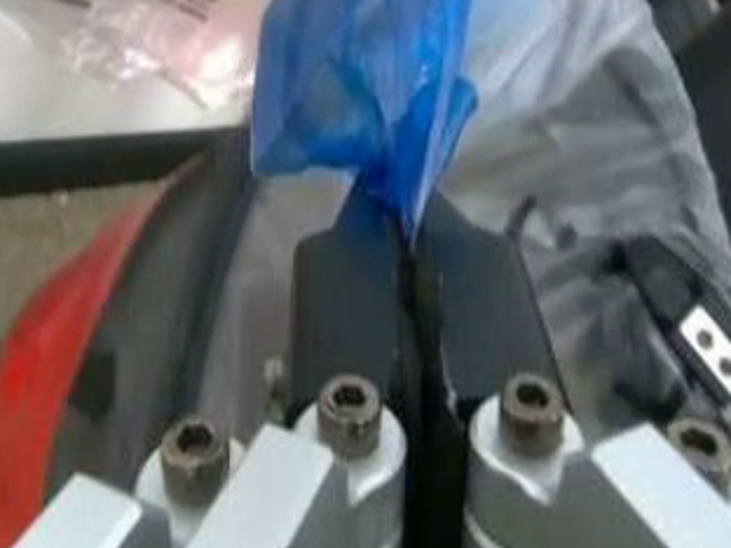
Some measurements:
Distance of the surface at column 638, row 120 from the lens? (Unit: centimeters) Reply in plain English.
Maybe 26cm.
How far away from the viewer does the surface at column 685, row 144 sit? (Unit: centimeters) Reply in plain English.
Depth: 26cm.
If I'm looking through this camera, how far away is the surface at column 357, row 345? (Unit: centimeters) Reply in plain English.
Close to 10cm.
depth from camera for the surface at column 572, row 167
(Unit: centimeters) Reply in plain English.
The surface at column 572, row 167 sits about 27cm away.
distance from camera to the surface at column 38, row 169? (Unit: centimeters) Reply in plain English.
It's 58cm away.
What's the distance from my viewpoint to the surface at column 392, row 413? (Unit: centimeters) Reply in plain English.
The surface at column 392, row 413 sits about 10cm away.
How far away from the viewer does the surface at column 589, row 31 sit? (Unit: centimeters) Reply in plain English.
The depth is 25cm.
